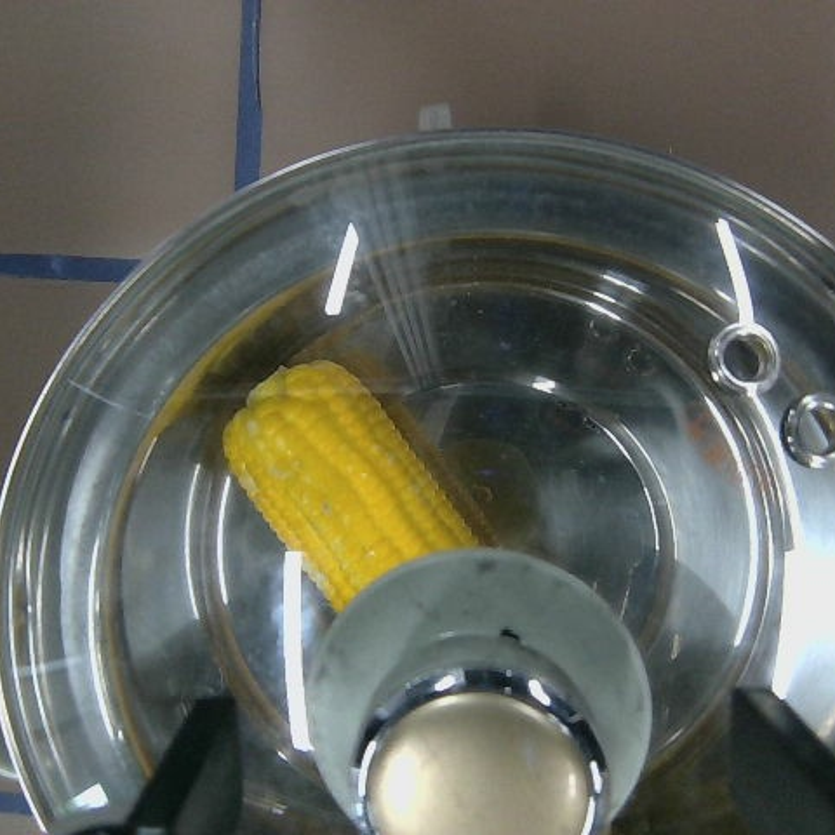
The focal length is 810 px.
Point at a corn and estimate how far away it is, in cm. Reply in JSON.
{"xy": [317, 453], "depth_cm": 24.1}
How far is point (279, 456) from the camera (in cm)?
24.1
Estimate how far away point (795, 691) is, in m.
0.236
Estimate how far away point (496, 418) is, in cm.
28.5
